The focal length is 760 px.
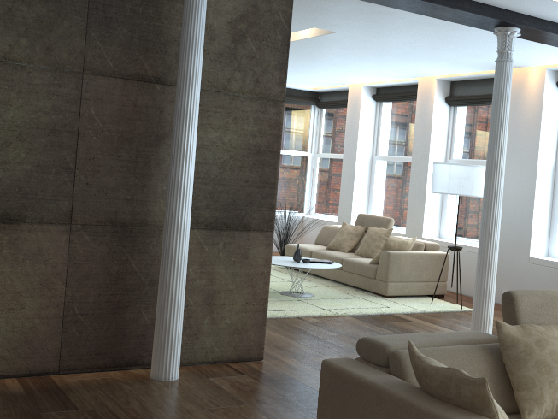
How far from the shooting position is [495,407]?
9.57 feet

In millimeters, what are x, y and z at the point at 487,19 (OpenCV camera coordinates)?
(1759, -1605, 6261)

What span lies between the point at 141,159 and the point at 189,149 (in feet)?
1.27

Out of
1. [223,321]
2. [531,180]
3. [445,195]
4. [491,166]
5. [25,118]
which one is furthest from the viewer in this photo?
[445,195]

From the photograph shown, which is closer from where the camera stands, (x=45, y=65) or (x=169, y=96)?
(x=45, y=65)

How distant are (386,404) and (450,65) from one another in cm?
707

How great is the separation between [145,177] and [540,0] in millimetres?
3375

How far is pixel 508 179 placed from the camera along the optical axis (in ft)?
31.4

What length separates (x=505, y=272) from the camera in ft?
31.3

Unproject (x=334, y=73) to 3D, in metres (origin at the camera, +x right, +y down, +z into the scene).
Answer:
(0.84, -2.05, 11.36)

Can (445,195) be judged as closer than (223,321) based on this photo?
No

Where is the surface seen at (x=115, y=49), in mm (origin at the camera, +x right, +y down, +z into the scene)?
(-1098, -1081, 5141)

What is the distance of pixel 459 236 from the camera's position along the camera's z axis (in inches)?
425

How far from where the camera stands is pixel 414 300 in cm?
931

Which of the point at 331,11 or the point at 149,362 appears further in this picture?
the point at 331,11

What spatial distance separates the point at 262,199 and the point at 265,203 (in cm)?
4

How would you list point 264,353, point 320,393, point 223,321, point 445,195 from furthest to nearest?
point 445,195, point 264,353, point 223,321, point 320,393

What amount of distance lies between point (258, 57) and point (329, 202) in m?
8.27

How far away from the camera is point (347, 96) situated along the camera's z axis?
1336 cm

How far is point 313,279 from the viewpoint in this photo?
10.5 meters

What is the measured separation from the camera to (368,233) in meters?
10.5

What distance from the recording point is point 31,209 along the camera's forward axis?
4.97 m

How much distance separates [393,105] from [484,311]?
6.27 metres
